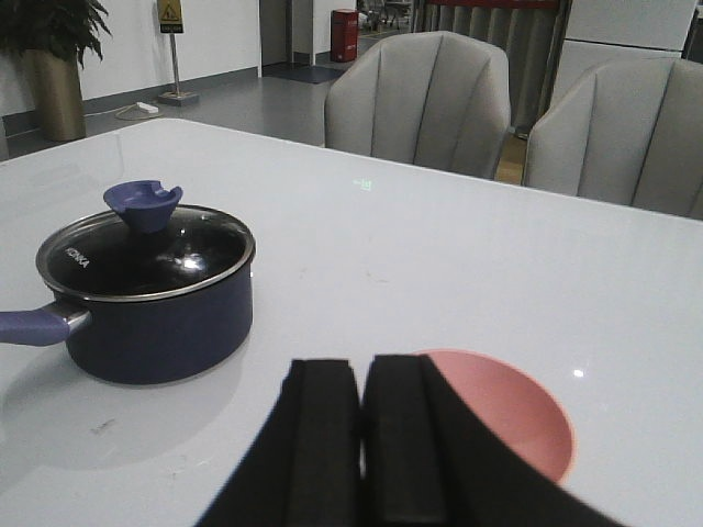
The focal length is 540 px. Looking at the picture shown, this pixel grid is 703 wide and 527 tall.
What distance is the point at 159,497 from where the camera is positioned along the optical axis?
35.1 cm

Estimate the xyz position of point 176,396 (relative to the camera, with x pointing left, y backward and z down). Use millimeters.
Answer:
(137, -432, 116)

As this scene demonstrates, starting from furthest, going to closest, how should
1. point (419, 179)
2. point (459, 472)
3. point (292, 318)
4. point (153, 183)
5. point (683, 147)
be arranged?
point (683, 147)
point (419, 179)
point (292, 318)
point (153, 183)
point (459, 472)

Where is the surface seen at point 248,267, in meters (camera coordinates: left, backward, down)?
(0.084, -0.455, 0.014)

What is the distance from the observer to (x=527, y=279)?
0.62 metres

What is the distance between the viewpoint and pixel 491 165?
1.25 metres

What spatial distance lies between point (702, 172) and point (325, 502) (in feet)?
4.22

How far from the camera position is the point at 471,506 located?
0.07 metres

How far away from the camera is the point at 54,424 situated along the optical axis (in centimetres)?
40.3

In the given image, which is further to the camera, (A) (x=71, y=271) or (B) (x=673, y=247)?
(B) (x=673, y=247)

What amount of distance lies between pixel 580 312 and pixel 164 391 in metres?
0.41

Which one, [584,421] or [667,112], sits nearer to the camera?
[584,421]

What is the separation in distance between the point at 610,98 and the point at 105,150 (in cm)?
102.7

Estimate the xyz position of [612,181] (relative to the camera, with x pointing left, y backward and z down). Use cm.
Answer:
(-58.6, -121.1, -15.4)

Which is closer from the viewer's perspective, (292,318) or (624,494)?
(624,494)

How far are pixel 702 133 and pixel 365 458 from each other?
4.203 ft

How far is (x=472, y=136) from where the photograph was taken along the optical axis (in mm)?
1294

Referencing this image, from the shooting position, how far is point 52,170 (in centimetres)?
85.6

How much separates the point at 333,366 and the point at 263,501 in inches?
1.55

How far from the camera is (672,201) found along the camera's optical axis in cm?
115.5

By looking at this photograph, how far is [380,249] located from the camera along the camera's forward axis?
0.67 meters

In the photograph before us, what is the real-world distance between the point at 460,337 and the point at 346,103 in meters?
0.99

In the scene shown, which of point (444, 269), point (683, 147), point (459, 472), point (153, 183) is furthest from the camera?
point (683, 147)
